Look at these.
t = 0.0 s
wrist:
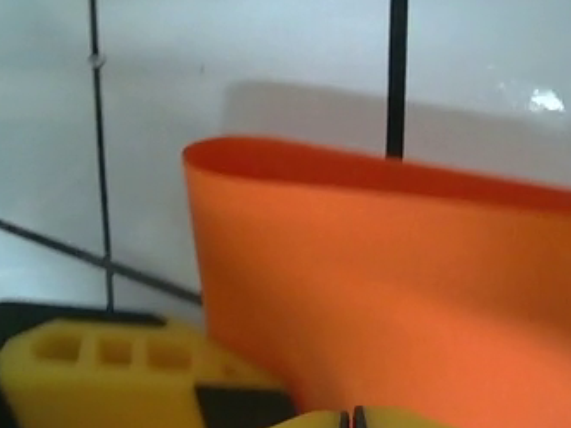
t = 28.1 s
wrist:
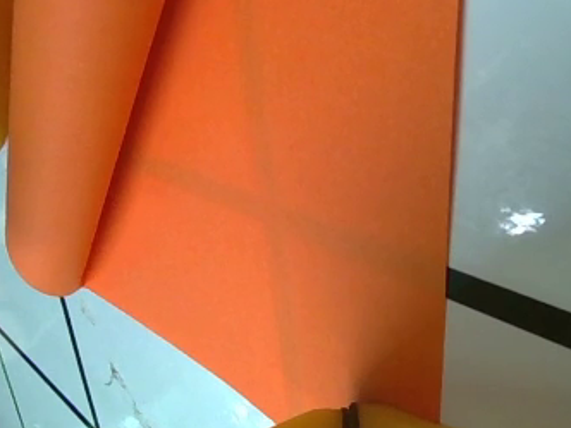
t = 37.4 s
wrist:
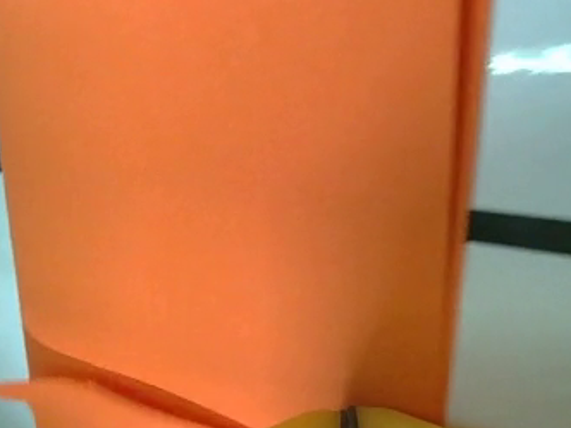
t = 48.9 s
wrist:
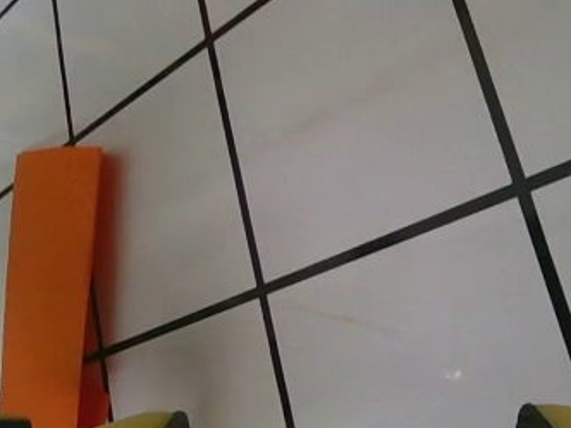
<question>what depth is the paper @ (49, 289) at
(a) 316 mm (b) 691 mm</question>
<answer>a</answer>
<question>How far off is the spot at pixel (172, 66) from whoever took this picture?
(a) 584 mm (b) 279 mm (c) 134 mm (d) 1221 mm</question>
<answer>b</answer>
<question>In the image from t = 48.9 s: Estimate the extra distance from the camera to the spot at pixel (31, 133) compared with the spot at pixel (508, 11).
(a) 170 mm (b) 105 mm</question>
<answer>a</answer>
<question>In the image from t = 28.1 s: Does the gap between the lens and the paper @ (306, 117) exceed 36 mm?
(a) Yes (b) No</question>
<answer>a</answer>
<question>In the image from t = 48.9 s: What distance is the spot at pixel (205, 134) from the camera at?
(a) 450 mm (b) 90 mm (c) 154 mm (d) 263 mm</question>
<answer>d</answer>
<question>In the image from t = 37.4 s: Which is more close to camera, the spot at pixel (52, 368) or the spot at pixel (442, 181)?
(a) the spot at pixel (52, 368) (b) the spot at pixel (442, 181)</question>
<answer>b</answer>
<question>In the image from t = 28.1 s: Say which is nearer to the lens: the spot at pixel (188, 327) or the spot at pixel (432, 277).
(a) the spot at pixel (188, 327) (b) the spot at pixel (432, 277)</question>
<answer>b</answer>
